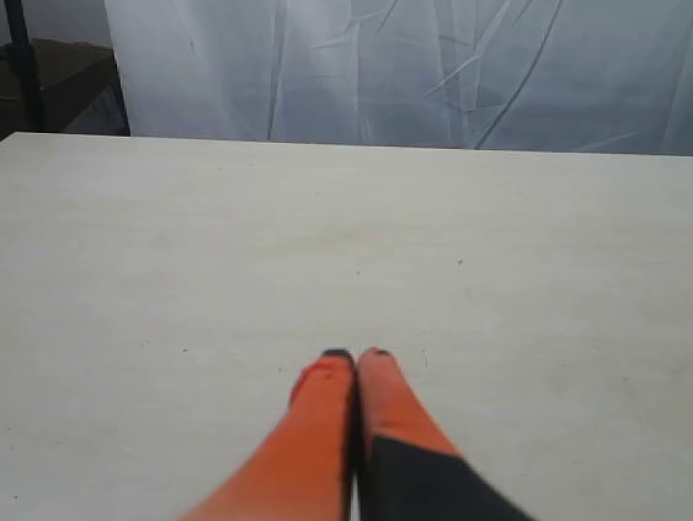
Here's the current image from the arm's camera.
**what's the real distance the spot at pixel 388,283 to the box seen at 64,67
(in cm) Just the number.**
67

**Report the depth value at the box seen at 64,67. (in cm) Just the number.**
88

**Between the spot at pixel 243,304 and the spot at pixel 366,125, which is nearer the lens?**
spot at pixel 243,304

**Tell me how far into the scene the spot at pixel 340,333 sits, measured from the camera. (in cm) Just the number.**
41

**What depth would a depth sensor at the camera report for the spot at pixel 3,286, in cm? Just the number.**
45

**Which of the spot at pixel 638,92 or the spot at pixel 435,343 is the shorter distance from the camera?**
spot at pixel 435,343

